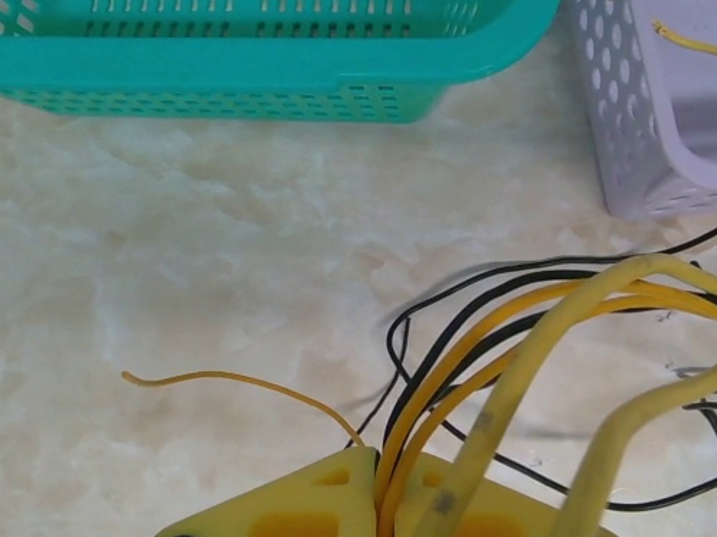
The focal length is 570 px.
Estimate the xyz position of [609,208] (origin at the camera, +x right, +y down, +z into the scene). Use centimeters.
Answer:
(11.0, -2.7, 24.4)

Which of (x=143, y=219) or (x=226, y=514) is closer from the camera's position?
(x=226, y=514)

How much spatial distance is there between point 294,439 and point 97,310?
4.31 inches

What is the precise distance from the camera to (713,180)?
0.17m

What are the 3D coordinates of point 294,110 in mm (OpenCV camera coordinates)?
(-28, -69, 249)

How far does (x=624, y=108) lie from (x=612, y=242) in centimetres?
6.3

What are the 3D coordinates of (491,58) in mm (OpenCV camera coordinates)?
(37, -58, 156)

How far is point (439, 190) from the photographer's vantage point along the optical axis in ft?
0.85

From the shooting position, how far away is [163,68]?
167 millimetres

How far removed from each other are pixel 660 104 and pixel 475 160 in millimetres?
97

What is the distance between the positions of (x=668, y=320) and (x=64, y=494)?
270 mm

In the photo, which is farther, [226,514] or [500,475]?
[500,475]

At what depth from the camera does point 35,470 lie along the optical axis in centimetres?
25.1

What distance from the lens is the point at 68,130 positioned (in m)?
0.29

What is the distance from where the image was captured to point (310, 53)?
0.16 meters

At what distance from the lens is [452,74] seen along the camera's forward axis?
6.16 inches

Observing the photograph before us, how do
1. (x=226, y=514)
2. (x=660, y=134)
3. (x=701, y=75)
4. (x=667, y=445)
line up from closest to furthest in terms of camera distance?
(x=226, y=514), (x=660, y=134), (x=667, y=445), (x=701, y=75)

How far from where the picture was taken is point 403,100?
0.22 meters

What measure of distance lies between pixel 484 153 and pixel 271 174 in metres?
0.10

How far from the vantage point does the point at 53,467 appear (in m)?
0.25

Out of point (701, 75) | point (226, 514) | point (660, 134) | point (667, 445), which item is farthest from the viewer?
point (701, 75)

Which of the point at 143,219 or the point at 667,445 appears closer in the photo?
the point at 667,445

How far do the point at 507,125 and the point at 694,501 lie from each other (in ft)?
0.58
